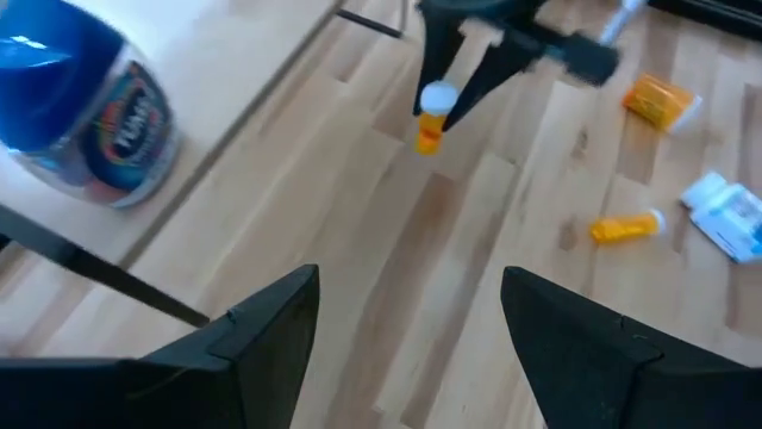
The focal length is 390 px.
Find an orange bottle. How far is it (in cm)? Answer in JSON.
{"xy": [612, 230], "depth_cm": 37.6}
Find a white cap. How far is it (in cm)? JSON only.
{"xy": [712, 182], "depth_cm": 38.1}
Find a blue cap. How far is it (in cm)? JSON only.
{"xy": [60, 47], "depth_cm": 14.9}
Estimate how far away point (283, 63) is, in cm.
26.7
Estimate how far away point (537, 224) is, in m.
0.390
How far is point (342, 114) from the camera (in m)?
0.435
